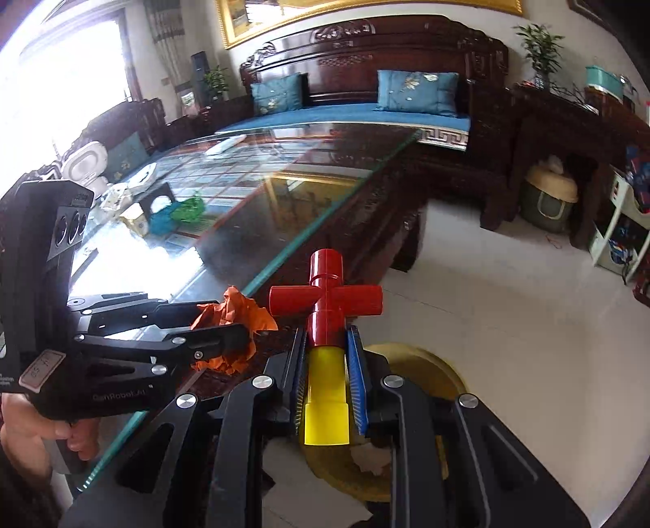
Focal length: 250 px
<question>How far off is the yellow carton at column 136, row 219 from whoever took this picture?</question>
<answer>about 0.350 meters</answer>
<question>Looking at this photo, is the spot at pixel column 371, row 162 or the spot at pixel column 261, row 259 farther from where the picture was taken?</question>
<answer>the spot at pixel column 371, row 162</answer>
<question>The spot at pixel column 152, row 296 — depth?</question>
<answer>about 0.255 meters</answer>
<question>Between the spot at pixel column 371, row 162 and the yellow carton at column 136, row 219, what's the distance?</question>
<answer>about 0.442 meters</answer>
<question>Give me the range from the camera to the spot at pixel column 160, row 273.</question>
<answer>about 0.283 meters</answer>
